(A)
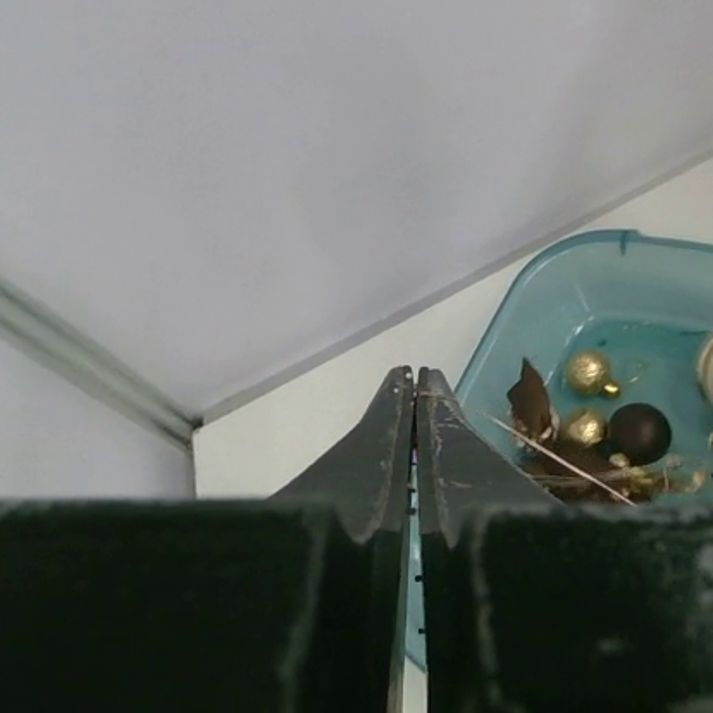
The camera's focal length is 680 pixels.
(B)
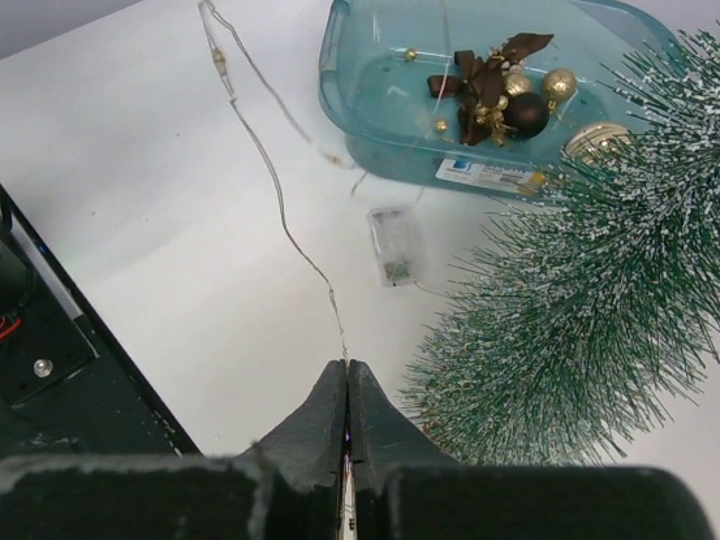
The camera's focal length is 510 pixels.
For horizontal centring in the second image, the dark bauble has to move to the left.
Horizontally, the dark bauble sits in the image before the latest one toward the right.
